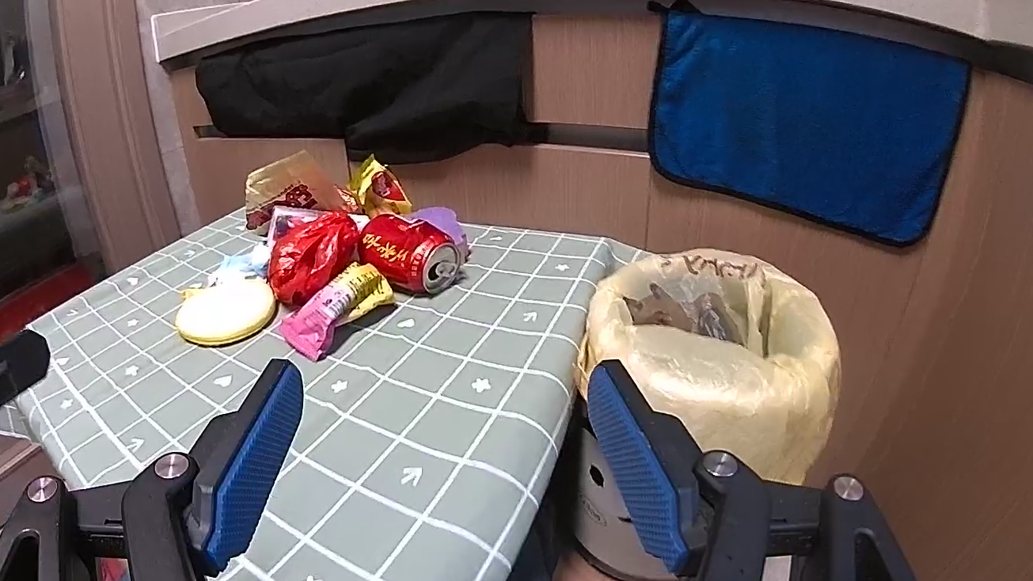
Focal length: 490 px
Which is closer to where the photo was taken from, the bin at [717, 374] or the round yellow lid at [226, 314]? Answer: bin
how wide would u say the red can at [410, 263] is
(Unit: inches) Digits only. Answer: 2.7
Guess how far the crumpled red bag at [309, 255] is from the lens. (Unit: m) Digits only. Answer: 0.445
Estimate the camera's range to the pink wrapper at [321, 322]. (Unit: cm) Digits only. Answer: 39.6
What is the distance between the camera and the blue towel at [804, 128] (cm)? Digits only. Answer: 38.9
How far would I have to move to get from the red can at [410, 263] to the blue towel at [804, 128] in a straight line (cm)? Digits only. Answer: 42.7
